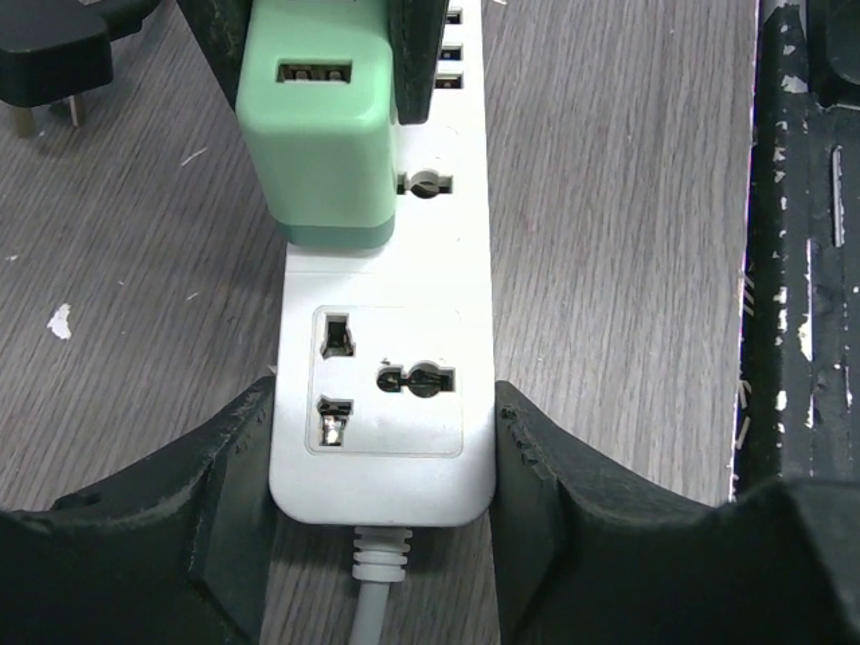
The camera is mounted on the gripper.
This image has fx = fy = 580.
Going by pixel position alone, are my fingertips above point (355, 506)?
yes
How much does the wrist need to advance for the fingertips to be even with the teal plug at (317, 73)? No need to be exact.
13 millimetres
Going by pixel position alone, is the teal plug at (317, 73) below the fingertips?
no
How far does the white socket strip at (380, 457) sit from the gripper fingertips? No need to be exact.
29 millimetres
